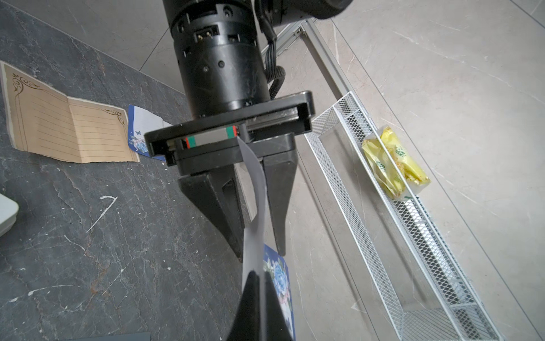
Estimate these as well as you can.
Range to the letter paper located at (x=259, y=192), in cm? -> I'd estimate 9.7cm.
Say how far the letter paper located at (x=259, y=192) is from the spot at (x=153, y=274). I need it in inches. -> About 13.5in, straight-line.
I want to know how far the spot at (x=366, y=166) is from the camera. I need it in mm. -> I'd estimate 381mm.
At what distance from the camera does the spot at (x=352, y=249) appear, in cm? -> 48.4cm from the camera.
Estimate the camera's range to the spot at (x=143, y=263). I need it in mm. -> 330mm.
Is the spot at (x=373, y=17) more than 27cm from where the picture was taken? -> Yes
